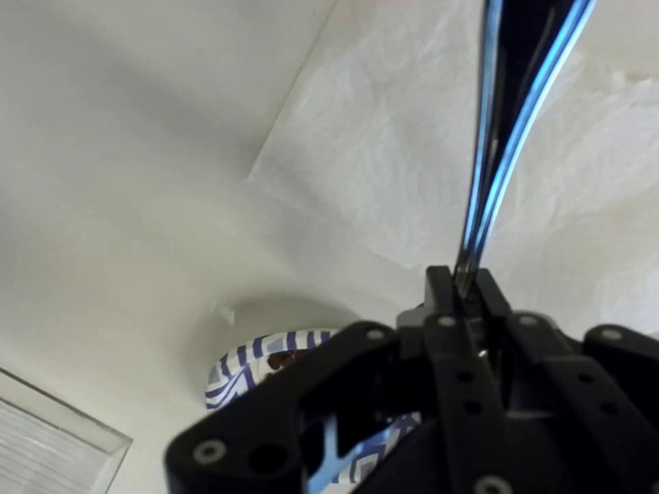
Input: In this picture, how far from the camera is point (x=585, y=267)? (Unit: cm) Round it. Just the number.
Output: 26
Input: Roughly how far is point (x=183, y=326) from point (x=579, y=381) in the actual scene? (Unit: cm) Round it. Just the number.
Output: 28
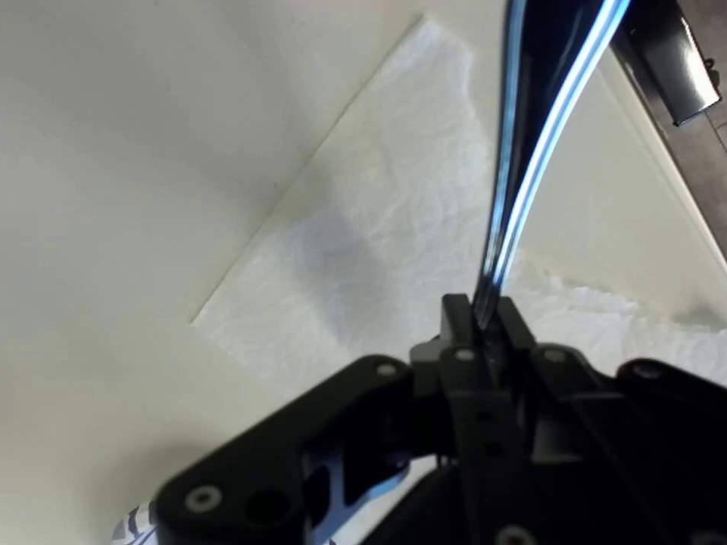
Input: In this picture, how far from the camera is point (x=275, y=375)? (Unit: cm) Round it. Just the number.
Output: 28
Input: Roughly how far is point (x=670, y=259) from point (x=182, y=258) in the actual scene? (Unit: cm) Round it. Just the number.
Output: 22
